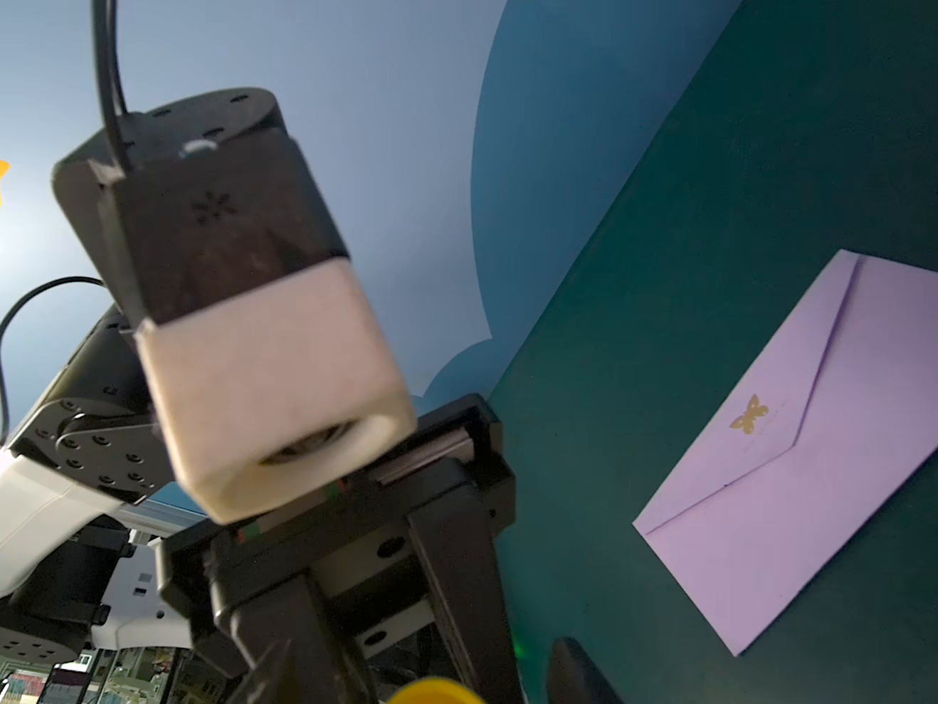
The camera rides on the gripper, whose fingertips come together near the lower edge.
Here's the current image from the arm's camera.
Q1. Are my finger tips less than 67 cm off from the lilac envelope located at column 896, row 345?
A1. Yes.

